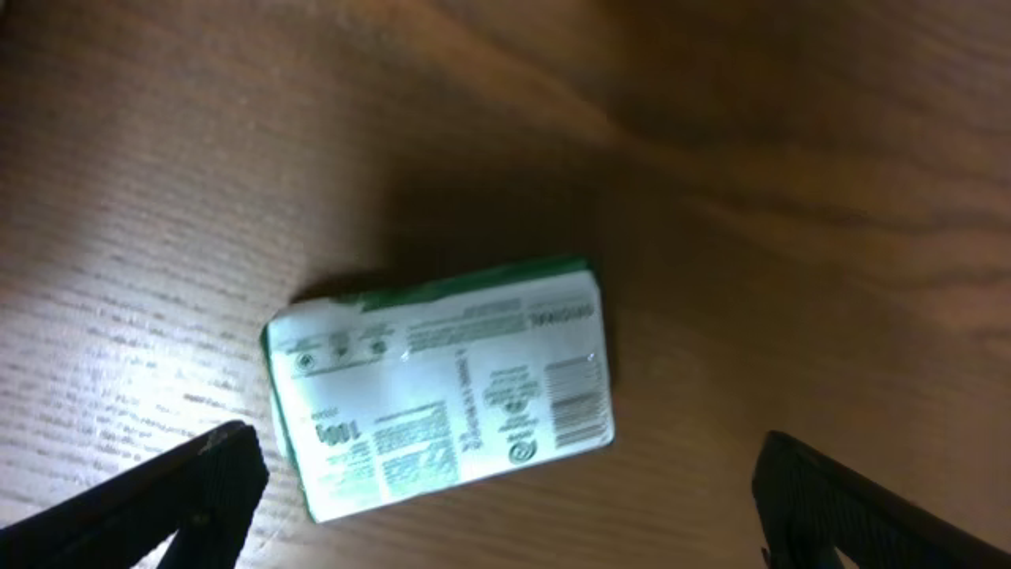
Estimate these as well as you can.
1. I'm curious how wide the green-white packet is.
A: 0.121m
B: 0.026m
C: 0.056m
C: 0.056m
